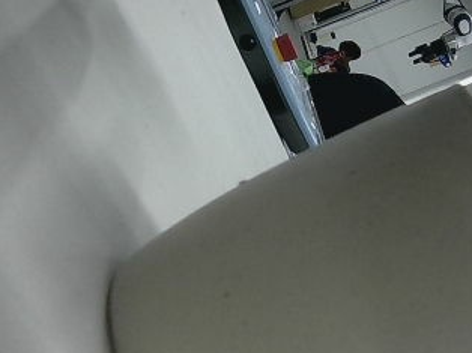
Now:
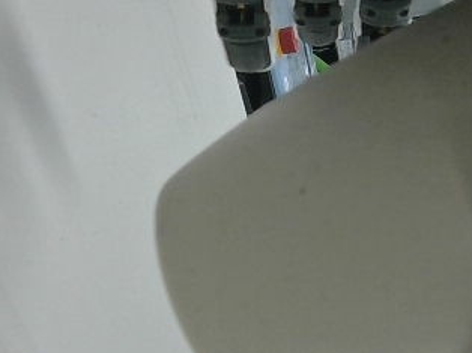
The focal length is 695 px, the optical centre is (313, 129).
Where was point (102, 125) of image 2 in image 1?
hidden
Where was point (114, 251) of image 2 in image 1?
hidden
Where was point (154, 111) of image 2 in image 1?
[243, 164]
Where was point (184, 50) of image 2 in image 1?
[233, 91]
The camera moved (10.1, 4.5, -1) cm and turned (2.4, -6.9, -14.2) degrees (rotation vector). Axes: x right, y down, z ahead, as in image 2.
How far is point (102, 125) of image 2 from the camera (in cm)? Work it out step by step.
Match in image 1: hidden, so can't triangulate
Depth ~ 36.8 cm
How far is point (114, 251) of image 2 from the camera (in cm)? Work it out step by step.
Match in image 1: hidden, so can't triangulate
Depth ~ 36.4 cm
